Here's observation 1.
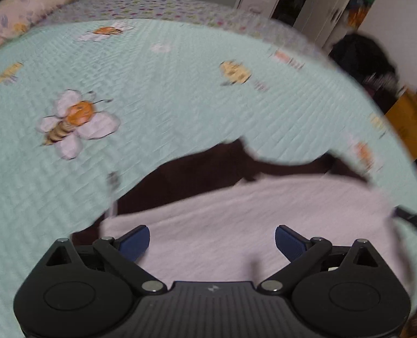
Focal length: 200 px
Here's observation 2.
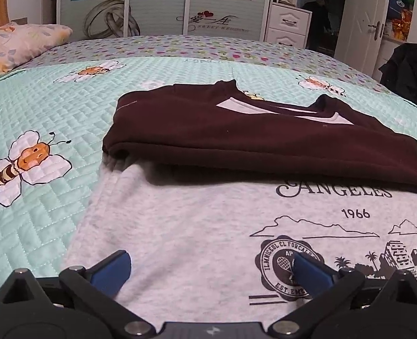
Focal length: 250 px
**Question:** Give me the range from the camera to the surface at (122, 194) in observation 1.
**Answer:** 8 in

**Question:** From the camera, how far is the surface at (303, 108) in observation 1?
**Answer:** 16 in

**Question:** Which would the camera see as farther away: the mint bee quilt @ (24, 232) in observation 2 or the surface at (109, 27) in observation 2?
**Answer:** the surface at (109, 27) in observation 2

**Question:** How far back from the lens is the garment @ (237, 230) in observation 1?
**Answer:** 7 in

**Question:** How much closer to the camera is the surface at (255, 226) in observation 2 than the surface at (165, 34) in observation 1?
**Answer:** 12 in

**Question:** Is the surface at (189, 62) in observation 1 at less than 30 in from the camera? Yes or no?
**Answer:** yes

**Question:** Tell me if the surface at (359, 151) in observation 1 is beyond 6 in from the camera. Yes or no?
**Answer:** yes

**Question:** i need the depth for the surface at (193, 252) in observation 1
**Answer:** 6 in

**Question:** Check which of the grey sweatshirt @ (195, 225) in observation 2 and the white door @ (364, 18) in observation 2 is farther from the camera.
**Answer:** the white door

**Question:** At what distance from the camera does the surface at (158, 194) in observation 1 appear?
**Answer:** 7 in

